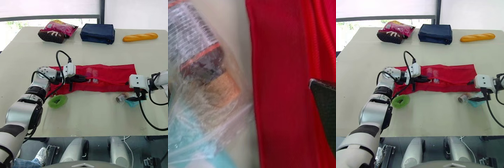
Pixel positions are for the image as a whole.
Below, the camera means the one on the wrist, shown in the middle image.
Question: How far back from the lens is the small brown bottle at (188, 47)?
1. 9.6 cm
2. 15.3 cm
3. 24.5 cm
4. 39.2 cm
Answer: 1

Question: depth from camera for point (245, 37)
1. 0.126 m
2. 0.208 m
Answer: 1

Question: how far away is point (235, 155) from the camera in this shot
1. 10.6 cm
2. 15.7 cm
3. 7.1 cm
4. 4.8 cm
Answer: 1

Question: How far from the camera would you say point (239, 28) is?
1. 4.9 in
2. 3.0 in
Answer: 1

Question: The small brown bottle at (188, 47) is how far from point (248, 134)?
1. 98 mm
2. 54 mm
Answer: 2

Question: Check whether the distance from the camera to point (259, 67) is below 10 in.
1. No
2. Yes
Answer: 2

